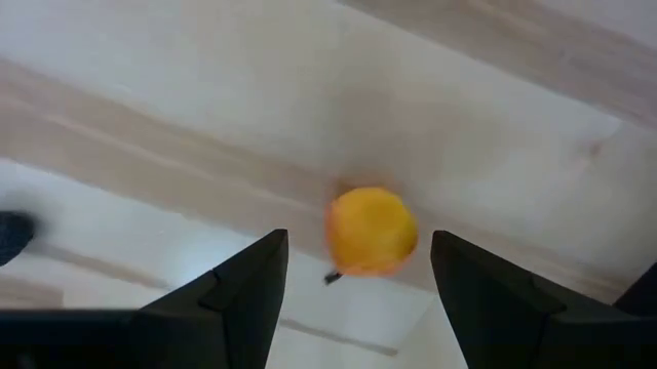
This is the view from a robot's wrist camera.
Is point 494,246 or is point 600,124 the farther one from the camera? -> point 494,246
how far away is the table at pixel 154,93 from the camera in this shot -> 111 millimeters
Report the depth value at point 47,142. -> 120 millimeters
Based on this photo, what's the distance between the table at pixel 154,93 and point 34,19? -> 39 millimeters
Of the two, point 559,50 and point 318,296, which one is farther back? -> point 318,296
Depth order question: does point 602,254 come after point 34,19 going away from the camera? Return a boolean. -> true
